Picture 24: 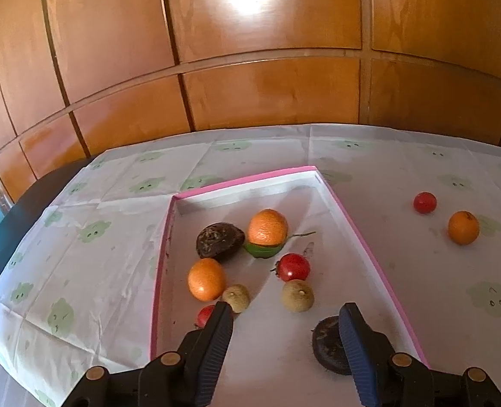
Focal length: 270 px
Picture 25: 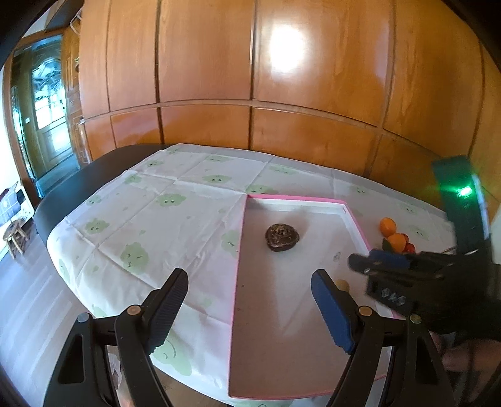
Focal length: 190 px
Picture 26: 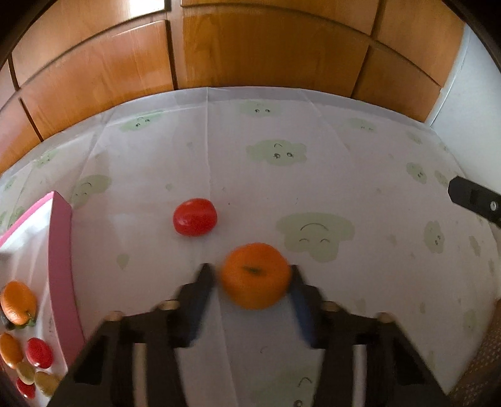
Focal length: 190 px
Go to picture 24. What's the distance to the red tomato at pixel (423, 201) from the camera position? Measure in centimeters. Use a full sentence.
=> The distance from the camera to the red tomato at pixel (423, 201) comes out to 27.1 centimeters.
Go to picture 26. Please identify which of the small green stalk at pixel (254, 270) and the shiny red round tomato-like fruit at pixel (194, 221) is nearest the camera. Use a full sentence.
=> Between the small green stalk at pixel (254, 270) and the shiny red round tomato-like fruit at pixel (194, 221), the one that comes first in depth is the small green stalk.
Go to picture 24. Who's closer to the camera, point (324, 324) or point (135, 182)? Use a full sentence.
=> Weighing point (324, 324) against point (135, 182) for camera distance, the nearer is point (324, 324).
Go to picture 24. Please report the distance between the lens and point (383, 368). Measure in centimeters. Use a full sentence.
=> By my estimate, point (383, 368) is 6.1 centimeters from the camera.
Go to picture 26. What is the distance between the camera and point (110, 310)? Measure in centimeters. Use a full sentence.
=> Seen from the camera, point (110, 310) lies at a depth of 10.0 centimeters.
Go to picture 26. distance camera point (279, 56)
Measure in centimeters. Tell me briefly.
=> The depth of point (279, 56) is 25.7 centimeters.
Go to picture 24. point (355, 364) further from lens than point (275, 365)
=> no
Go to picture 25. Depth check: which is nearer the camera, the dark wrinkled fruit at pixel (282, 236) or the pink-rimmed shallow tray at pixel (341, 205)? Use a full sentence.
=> Comparing how far the dark wrinkled fruit at pixel (282, 236) and the pink-rimmed shallow tray at pixel (341, 205) are from the camera, the nearer is the dark wrinkled fruit.
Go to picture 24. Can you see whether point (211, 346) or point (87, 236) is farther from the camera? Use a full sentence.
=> Of point (211, 346) and point (87, 236), the more distant from the viewpoint is point (87, 236).
